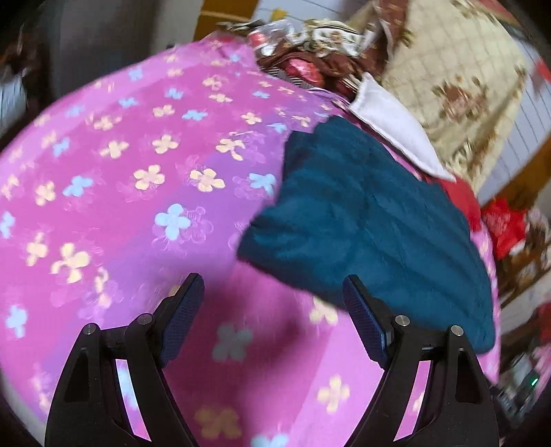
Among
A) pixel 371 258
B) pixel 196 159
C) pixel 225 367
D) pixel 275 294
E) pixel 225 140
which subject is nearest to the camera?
pixel 225 367

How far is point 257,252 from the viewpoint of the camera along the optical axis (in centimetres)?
17.3

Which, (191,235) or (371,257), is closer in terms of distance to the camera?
(371,257)

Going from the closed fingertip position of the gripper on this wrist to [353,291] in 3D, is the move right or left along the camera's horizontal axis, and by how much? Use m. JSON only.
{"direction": "right", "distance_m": 0.040}

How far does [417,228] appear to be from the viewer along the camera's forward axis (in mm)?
211

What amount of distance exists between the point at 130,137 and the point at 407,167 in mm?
670

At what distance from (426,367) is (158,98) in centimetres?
64.8

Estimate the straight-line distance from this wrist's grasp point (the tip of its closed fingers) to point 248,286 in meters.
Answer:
0.07

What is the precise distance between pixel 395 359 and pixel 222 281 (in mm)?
162

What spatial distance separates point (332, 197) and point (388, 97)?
70.4cm

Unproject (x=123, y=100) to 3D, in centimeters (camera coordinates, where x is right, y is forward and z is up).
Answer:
(-28.3, 27.3, 23.5)

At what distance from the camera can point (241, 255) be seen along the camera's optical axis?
0.682ft

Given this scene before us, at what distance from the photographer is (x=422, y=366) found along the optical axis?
0.658ft

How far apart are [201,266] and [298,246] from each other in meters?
0.09

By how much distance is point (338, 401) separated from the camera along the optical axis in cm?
15.2

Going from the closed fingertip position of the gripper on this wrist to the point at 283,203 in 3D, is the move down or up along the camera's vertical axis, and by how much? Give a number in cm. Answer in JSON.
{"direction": "up", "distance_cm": 5.2}

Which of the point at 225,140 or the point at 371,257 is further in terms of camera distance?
the point at 225,140

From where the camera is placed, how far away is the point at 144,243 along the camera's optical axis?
177 millimetres

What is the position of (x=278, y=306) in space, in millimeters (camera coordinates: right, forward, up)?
(6, 193, -79)

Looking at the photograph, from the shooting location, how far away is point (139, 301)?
0.15 meters

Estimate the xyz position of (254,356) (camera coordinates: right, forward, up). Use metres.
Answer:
(-0.016, 0.160, -0.116)

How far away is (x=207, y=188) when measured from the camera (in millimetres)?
237

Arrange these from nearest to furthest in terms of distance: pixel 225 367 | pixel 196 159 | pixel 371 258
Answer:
1. pixel 225 367
2. pixel 371 258
3. pixel 196 159

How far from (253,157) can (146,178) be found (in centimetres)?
14.9

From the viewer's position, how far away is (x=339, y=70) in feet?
1.97

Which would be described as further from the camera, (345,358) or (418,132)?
(418,132)

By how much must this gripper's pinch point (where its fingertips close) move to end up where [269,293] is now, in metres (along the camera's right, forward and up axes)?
(-0.003, 0.067, -0.032)
